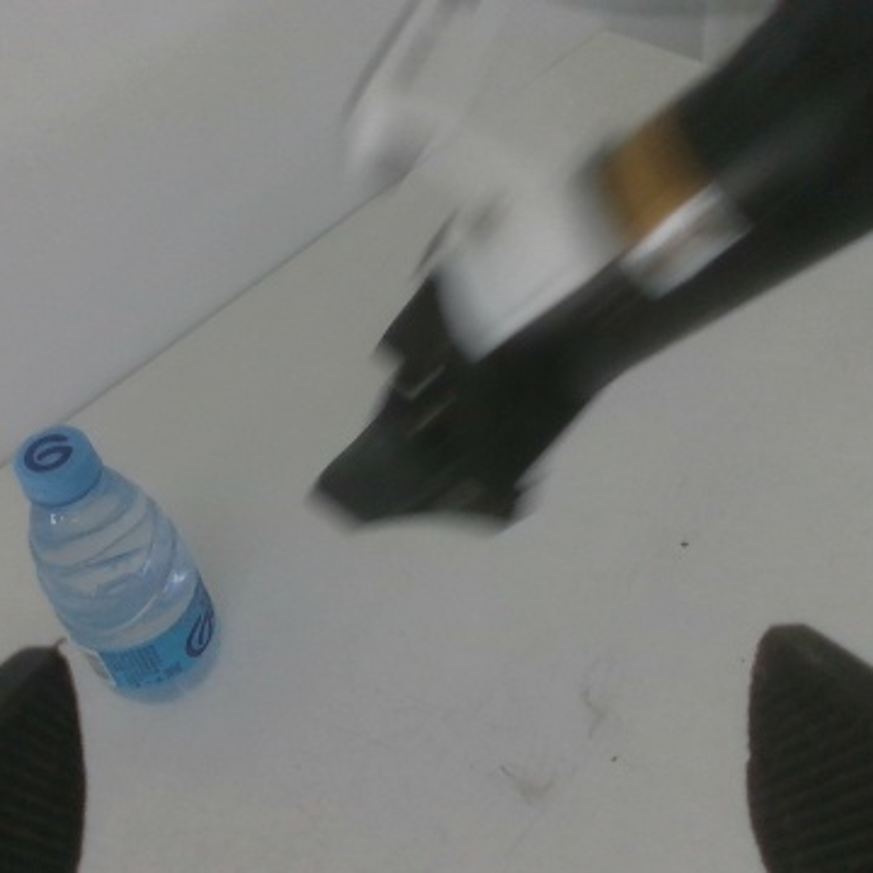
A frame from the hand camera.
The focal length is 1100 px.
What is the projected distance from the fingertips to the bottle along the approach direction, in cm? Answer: Around 31.9 cm to go.
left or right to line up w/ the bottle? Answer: Left, judging by the image.
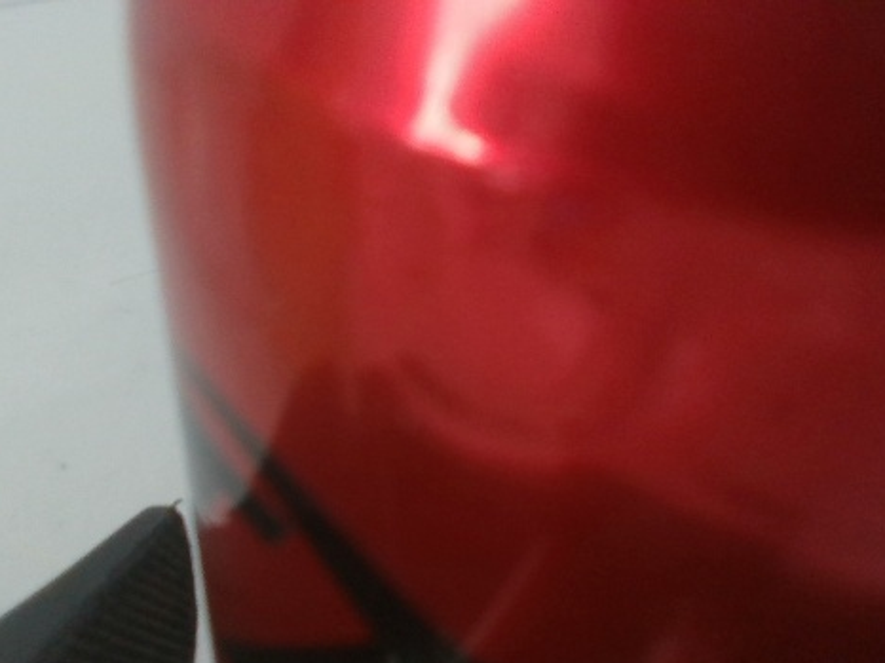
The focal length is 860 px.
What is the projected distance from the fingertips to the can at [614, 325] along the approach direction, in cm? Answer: Around 13.8 cm to go.
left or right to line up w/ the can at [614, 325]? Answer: Right, judging by the image.
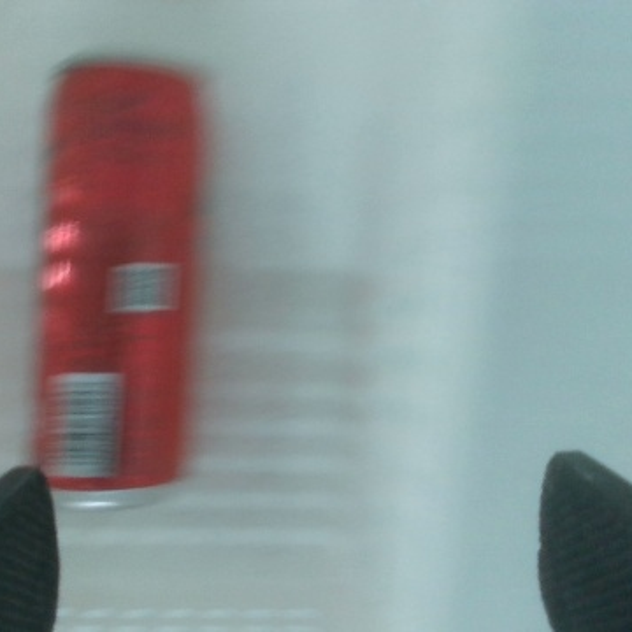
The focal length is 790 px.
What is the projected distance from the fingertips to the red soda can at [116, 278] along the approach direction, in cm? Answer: Around 13.7 cm to go.
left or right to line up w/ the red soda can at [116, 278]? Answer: Left, judging by the image.
